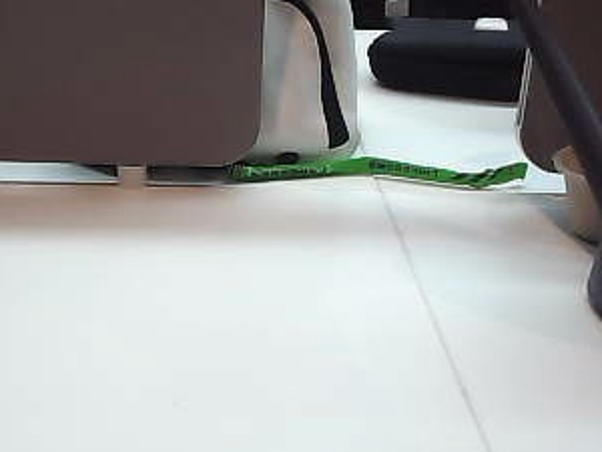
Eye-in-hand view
**Question:** Say which is nearer to the lens: pixel [480, 143] or pixel [145, 145].
**Answer:** Pixel [145, 145]

**Question:** What depth would a depth sensor at the camera report for pixel [113, 23] in metres?
**Answer:** About 0.671 m

**Question:** What is the distance between pixel [440, 250] and pixel [480, 143], measured point to point in metres?
**Answer:** About 0.268 m

**Question:** Estimate the camera's range to pixel [225, 43]. Measure in metres.
**Answer:** About 0.685 m

**Question:** Depth to pixel [185, 87], please. Measure in metres.
**Answer:** About 0.695 m

